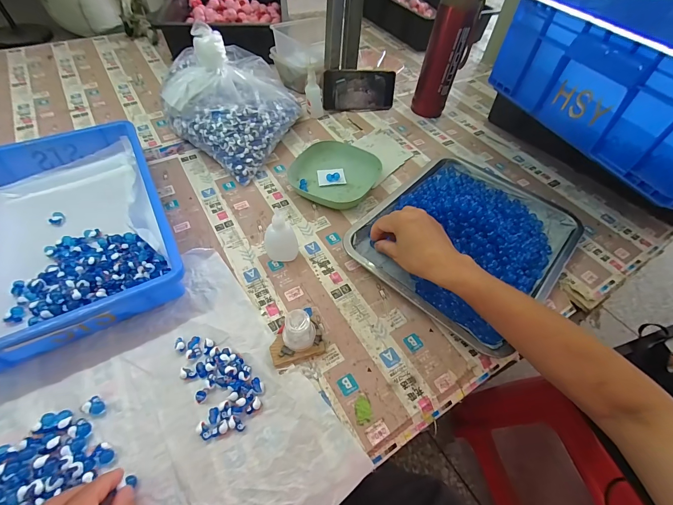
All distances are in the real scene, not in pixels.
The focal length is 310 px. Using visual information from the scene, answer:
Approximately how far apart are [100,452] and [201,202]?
349 mm

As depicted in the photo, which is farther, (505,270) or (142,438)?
(505,270)

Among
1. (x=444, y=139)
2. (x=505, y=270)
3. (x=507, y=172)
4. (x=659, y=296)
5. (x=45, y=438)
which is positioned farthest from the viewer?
(x=659, y=296)

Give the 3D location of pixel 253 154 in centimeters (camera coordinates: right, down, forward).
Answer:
(-14.2, -16.9, 54.0)

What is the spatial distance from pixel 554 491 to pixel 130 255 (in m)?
1.15

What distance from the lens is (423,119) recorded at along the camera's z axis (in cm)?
70.6

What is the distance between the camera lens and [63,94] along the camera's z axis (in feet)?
2.25

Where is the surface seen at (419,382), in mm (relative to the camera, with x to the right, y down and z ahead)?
(94, 149, 358)

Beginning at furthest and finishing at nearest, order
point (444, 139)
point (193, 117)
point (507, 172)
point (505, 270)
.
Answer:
point (444, 139) > point (507, 172) > point (193, 117) > point (505, 270)

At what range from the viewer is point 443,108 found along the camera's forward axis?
2.409 feet

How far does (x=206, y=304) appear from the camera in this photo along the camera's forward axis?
15.97 inches

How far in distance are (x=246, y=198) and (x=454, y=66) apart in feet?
1.62

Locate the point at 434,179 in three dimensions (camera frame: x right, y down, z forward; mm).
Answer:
(173, -129, 554)

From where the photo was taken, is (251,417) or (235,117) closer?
(251,417)

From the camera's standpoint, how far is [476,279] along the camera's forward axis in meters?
0.34

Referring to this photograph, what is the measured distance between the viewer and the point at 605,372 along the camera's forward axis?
0.954 feet

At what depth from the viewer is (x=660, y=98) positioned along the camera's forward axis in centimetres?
39.3

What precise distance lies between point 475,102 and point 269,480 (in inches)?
33.91

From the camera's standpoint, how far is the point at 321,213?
514mm

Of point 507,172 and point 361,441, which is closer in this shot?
point 361,441

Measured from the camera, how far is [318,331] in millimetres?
380

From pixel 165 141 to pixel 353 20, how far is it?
0.43 m

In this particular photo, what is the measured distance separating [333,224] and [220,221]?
0.584 ft
